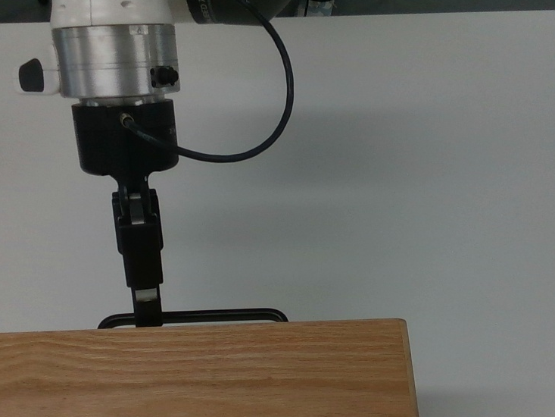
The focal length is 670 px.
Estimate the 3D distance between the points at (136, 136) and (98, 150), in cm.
3.0
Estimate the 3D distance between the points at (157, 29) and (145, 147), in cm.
8.3
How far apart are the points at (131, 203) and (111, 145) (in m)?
0.043
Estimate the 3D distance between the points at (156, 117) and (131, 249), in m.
0.099
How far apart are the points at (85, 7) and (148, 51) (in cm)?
4.9
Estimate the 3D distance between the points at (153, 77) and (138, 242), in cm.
11.8
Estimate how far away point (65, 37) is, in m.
0.467
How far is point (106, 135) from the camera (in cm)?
48.6
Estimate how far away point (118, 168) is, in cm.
49.2
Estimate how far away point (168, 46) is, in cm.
48.6
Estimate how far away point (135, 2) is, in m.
0.461
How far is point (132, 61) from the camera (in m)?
0.467
